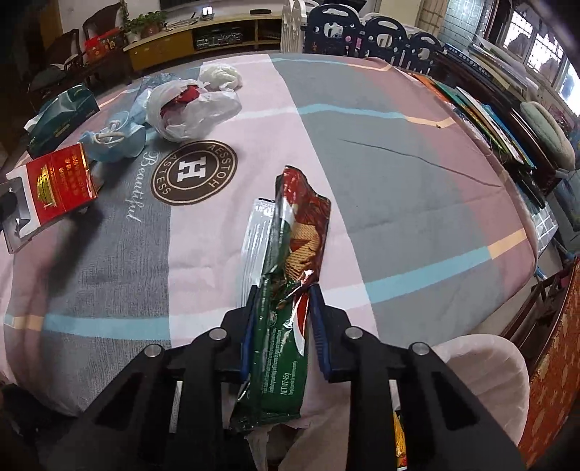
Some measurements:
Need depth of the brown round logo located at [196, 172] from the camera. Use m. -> 0.177 m
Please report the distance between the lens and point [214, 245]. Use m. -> 0.146 m
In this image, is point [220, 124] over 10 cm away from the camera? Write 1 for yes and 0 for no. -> 1
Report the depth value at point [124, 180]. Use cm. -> 17.2 cm
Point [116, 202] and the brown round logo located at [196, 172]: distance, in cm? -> 8.3 cm
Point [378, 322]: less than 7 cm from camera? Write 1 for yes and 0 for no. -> 0
